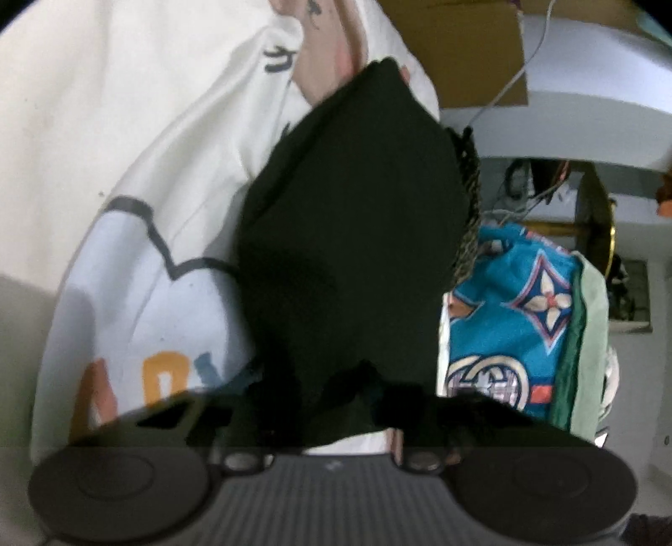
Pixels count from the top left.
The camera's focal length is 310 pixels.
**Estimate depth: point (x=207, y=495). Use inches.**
~1.8 inches.

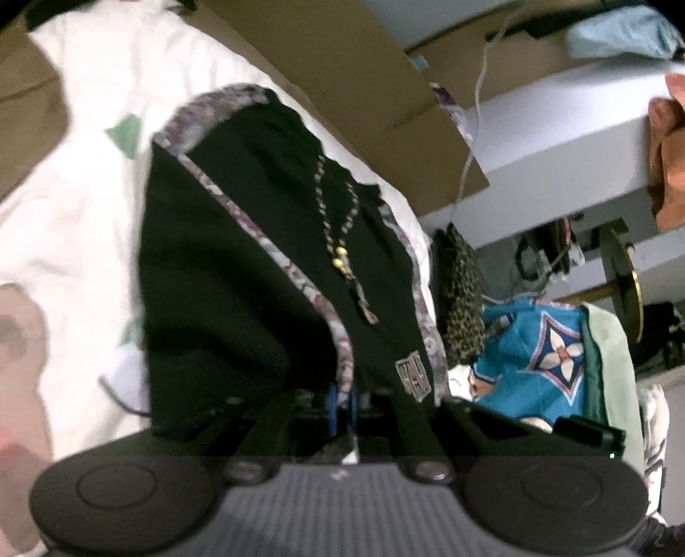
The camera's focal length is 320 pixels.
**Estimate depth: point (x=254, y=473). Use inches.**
~2.3 inches.

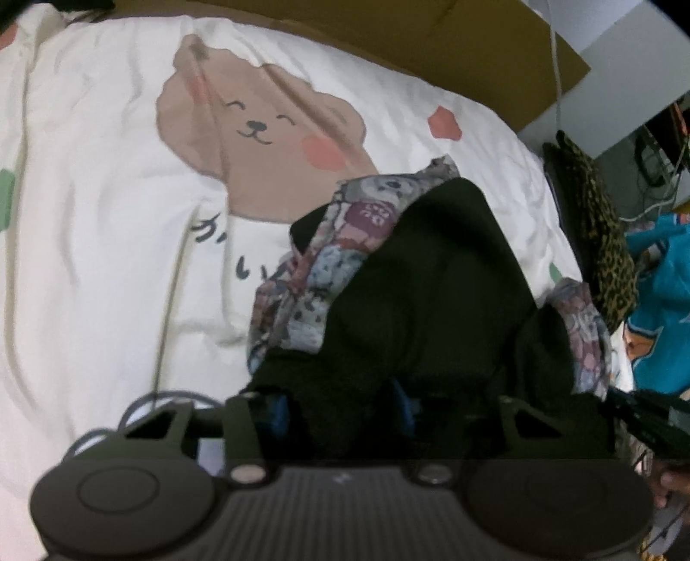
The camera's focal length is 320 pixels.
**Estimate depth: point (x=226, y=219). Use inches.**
~6.9 inches.

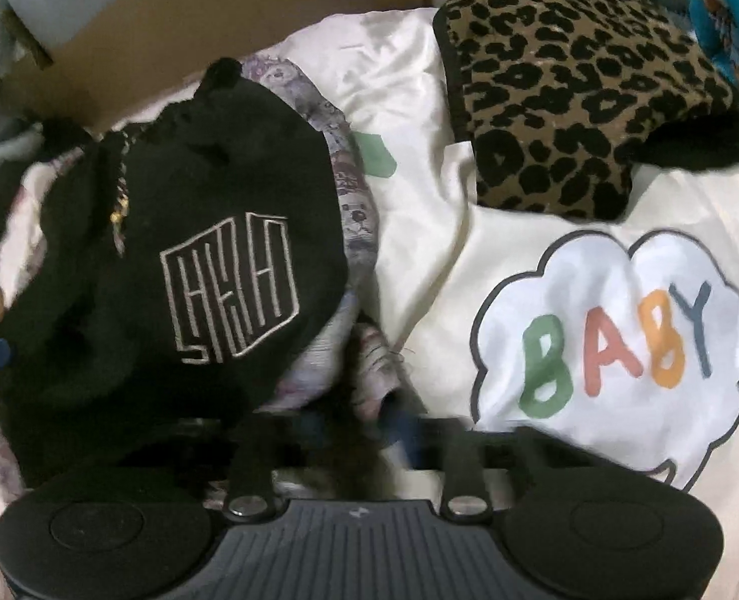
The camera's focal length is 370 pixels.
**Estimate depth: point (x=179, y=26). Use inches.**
~16.6 inches.

